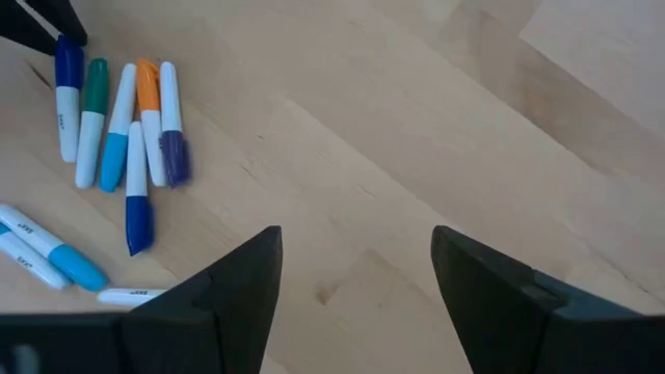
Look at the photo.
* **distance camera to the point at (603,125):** 9.3 inches
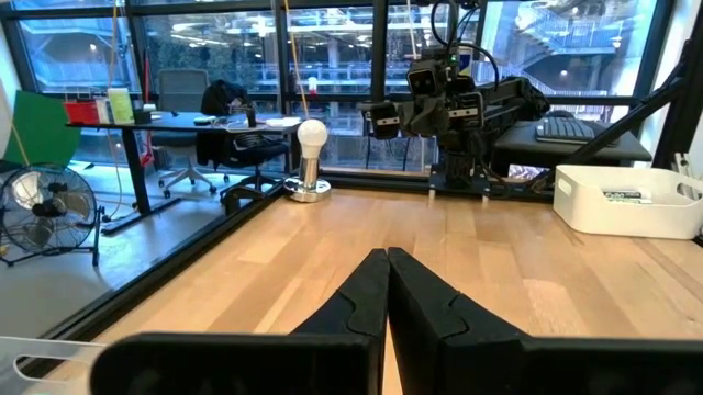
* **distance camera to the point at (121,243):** 105.3 inches
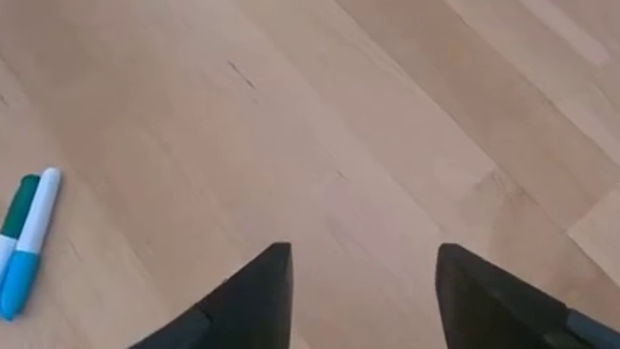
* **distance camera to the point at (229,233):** 10.9 inches
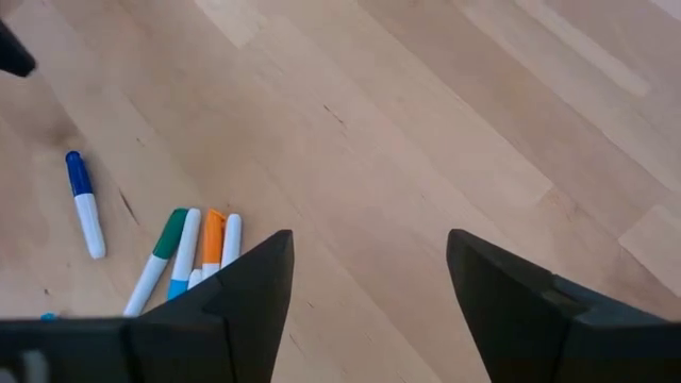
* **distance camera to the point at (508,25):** 10.0 inches
